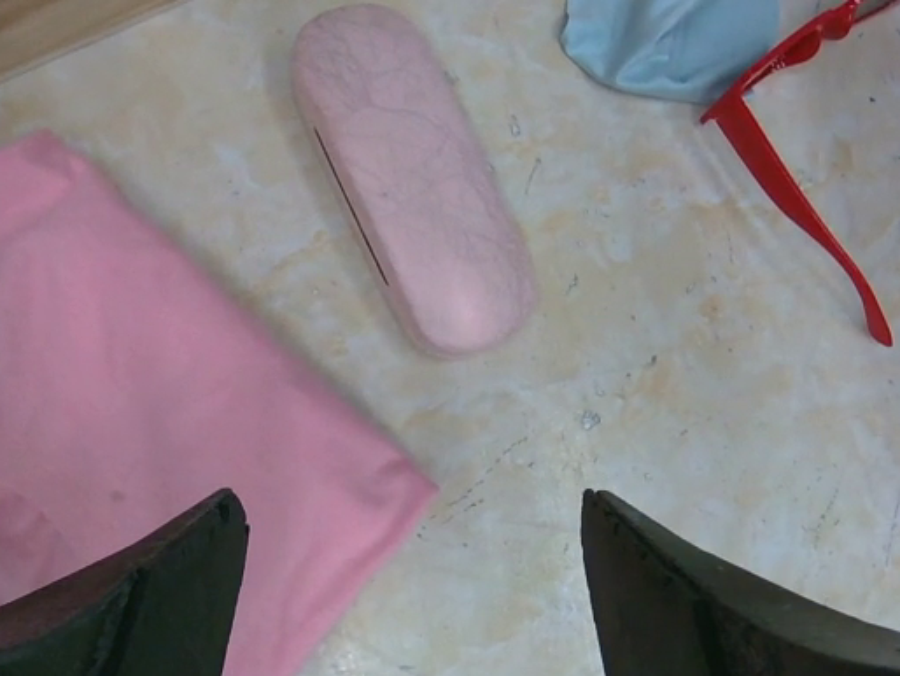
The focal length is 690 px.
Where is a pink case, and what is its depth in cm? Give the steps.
Position in the image: (398, 140)
Opposite edges: (349, 206), (481, 145)
Apparent size = √((481 − 349)² + (206 − 145)²) = 145 px
True size ≈ 6.4 cm
Distance from the camera = focal length × true size / apparent size = 690 × 6.4 / 145 = 30.5 cm
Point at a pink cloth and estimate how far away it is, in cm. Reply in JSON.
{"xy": [53, 384], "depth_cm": 27.0}
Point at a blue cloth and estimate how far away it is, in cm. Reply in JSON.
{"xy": [683, 51], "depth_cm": 33.1}
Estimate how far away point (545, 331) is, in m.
0.324
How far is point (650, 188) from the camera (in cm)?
33.6
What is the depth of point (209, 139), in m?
0.309
